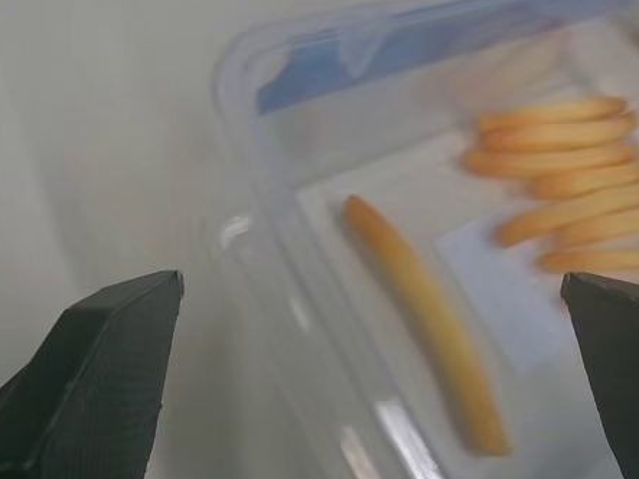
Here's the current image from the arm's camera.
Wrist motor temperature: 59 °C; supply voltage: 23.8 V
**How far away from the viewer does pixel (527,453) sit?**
About 15.0 centimeters.

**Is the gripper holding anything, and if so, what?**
Nothing visible; the fingers are open.

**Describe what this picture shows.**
A blurry wrist-camera view looks down into a clear plastic container holding several yellow-orange sticks that look like fries or breadsticks, with dark gripper fingers at both sides.

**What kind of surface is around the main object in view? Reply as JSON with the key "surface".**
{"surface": "plain light grey or whitish surface"}

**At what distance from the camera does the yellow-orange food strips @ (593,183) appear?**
Somewhere near 19.3 centimeters.

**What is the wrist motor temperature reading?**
The wrist motor temperature is 59 °C.

